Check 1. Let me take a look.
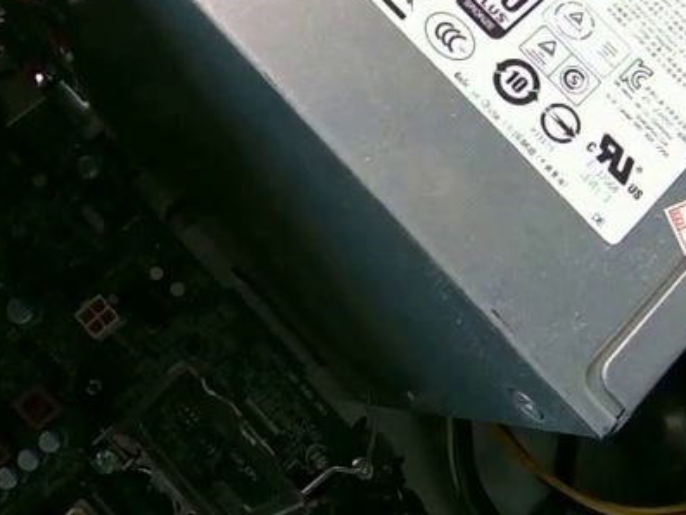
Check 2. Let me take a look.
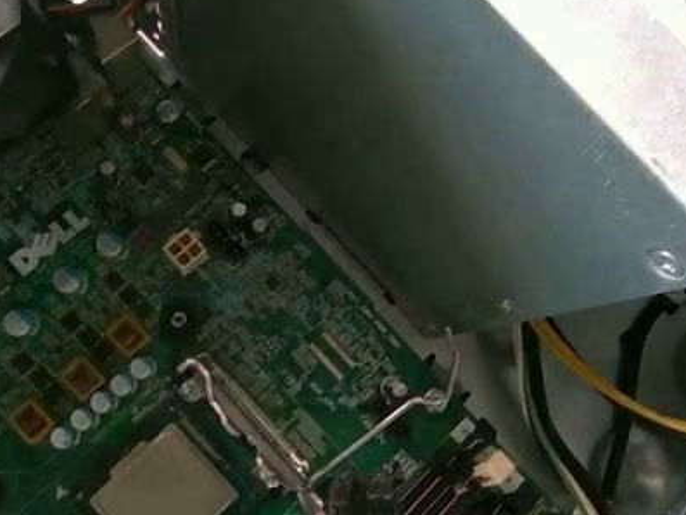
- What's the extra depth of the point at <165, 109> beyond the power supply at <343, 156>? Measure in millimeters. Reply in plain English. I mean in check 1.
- The extra depth of the point at <165, 109> over the power supply at <343, 156> is 62 millimeters.
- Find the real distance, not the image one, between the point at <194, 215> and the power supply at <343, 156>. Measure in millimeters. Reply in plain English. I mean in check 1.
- Taking depth into account, the point at <194, 215> and the power supply at <343, 156> are 149 millimeters apart.
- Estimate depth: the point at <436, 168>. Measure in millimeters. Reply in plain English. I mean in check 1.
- The camera sees the point at <436, 168> at a depth of 92 millimeters.
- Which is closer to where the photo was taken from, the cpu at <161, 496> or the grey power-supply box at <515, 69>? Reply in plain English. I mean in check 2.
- Between the cpu at <161, 496> and the grey power-supply box at <515, 69>, the one closer to the camera is the grey power-supply box.
